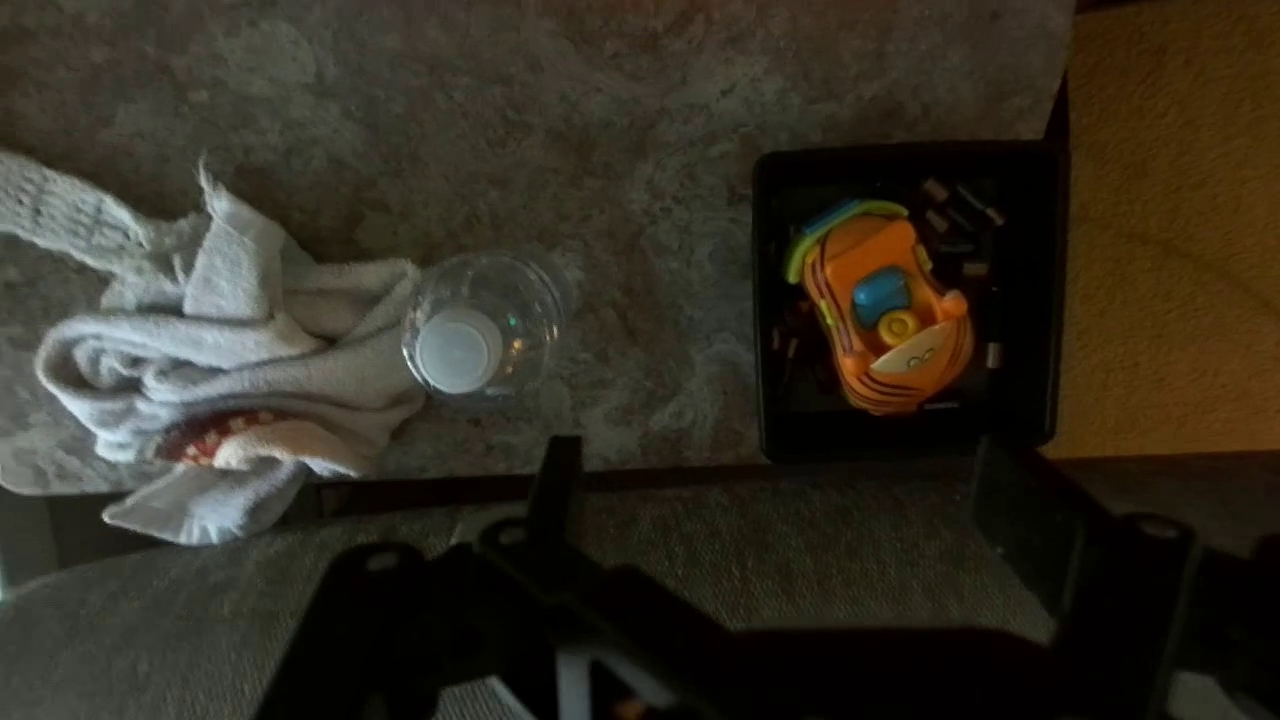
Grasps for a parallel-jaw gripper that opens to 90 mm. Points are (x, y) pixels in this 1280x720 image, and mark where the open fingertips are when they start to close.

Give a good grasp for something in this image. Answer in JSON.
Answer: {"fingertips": [[469, 435], [490, 237]]}

